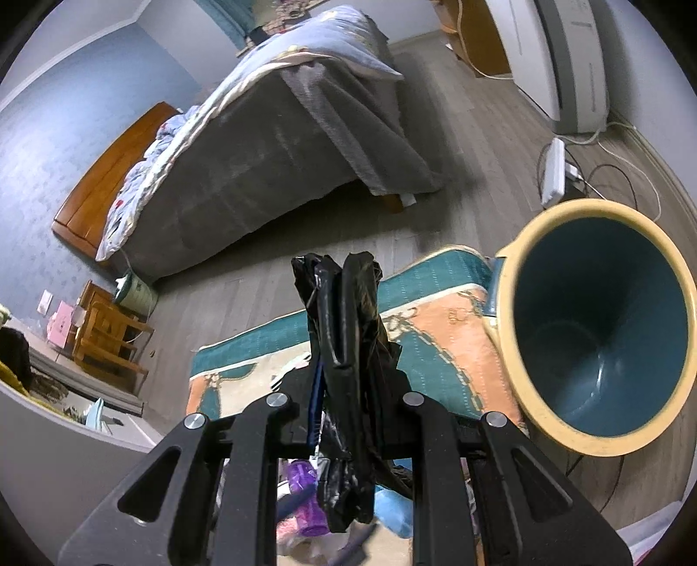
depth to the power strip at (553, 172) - 438 millimeters.
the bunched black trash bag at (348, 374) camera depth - 77 millimeters.
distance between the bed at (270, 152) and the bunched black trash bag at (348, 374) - 649 millimeters.
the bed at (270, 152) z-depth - 588 millimeters.
